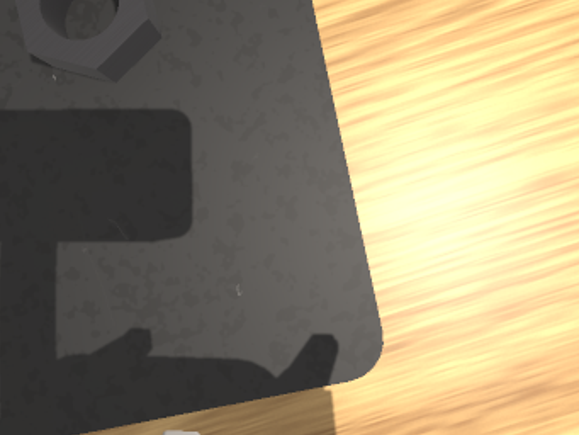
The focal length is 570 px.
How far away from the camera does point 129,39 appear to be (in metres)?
0.167

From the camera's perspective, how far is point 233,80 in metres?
0.186

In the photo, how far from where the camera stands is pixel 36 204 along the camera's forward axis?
0.614 feet

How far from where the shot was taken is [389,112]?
0.620ft

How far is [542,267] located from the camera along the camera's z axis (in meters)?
0.191

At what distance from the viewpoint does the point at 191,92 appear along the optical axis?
0.186 m

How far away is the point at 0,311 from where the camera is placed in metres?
0.188

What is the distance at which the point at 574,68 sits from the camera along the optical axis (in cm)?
18.9
